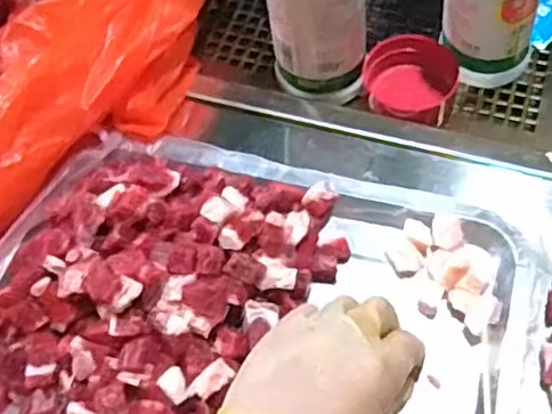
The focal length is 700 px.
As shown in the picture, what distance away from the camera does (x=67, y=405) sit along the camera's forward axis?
0.373m

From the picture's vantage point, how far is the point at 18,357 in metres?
0.396

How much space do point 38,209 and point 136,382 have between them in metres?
0.134

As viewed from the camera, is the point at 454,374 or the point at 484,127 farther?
the point at 484,127

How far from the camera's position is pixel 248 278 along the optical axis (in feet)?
1.270

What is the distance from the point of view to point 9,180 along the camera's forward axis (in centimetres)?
41.9

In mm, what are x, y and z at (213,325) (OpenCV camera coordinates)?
(-31, 62, 379)

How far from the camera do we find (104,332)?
1.231 ft

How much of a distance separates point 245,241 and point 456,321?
12.7cm

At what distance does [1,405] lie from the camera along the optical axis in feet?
1.308

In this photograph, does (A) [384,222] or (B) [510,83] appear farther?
(B) [510,83]

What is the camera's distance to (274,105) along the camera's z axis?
475 millimetres

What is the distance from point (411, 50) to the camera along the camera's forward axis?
0.476 metres

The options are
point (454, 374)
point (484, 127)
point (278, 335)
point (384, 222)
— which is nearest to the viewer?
point (278, 335)

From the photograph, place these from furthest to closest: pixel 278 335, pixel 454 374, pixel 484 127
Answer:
pixel 484 127, pixel 454 374, pixel 278 335

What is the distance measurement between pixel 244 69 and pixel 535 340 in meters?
0.287

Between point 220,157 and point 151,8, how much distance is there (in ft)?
0.340

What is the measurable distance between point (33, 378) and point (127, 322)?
50 mm

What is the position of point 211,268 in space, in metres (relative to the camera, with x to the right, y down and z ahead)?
(-0.032, 0.032, 0.381)

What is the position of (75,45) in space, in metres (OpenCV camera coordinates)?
(-0.114, -0.094, 0.427)

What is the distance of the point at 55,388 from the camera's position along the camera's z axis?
375 mm

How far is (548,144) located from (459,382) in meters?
0.179
